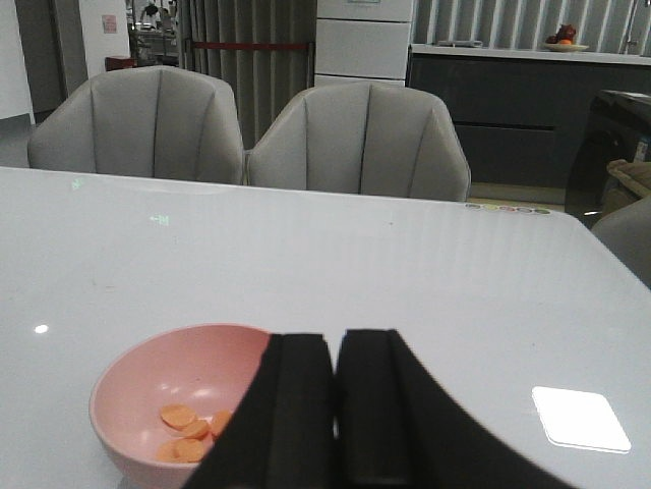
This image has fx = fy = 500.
Q: Which is nearer to the camera, would you say: the spot at pixel <558, 232> or the spot at pixel <547, 411>?
A: the spot at pixel <547, 411>
Q: Which is nearer to the camera, would you say: the spot at pixel <128, 233> or the spot at pixel <124, 307>?
A: the spot at pixel <124, 307>
Q: Which is nearer to the camera, would you say: the spot at pixel <121, 92> or the spot at pixel <45, 203>?
A: the spot at pixel <45, 203>
Q: If I'm looking through this camera, how far away is the spot at pixel <410, 226>?
A: 753 mm
